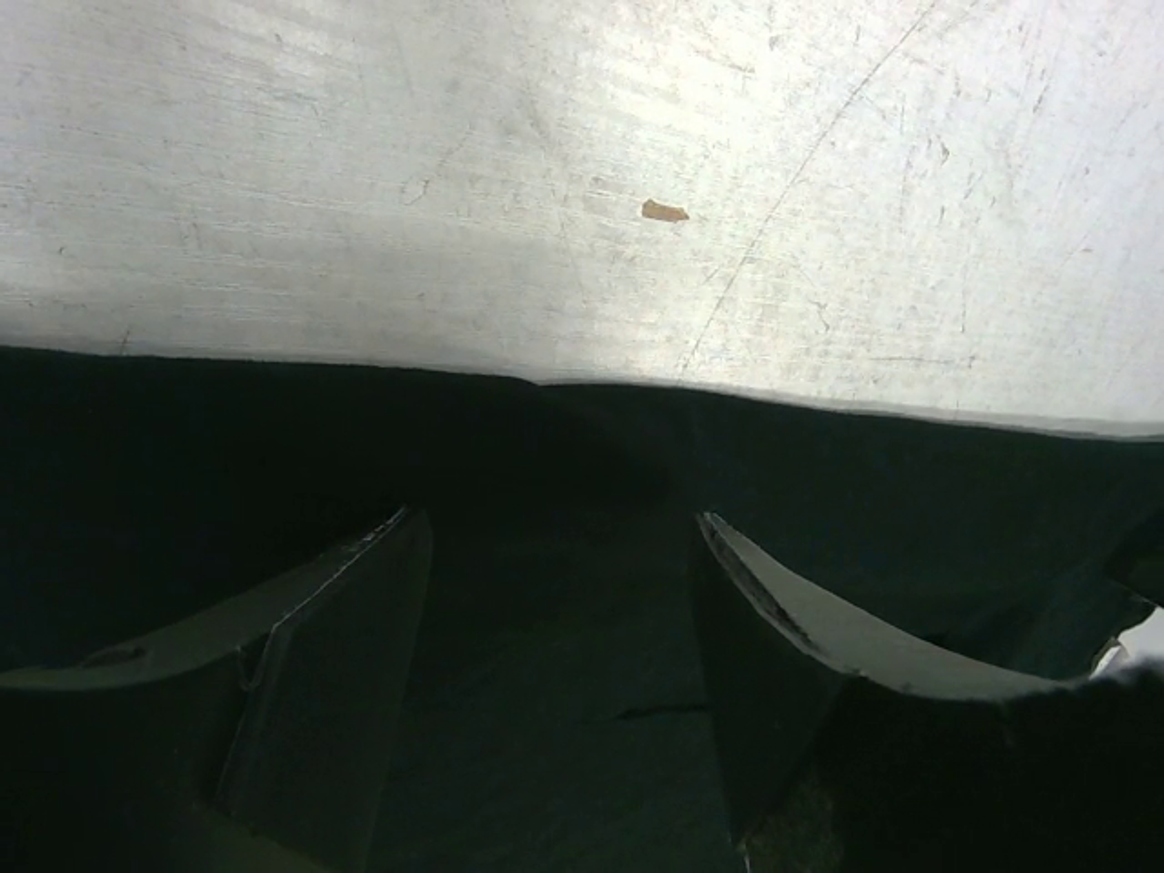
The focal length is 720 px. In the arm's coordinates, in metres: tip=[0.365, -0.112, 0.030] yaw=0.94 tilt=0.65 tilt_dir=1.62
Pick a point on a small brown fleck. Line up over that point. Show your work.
Small brown fleck: pixel (666, 211)
Where the gripper would land: (522, 493)
Gap right in the image ≈ 0.036 m
Gap up in the image ≈ 0.058 m
Image right, in the arm's axes = (cos(yaw), sin(yaw)) = (cos(0.94), sin(0.94)) = (0.590, 0.808)
Image up, in the arm's axes = (-sin(yaw), cos(yaw)) = (-0.808, 0.590)
Move = gap right * image right + gap up * image up = 0.036 * (0.590, 0.808) + 0.058 * (-0.808, 0.590) = (-0.026, 0.063) m
Target = tip + move = (0.365, -0.112) + (-0.026, 0.063) = (0.339, -0.049) m
Length of the move = sqrt((-0.026)^2 + 0.063^2) = 0.068 m
Lined up to begin with (within 0.02 m)? 0.068 >= 0.02, so no
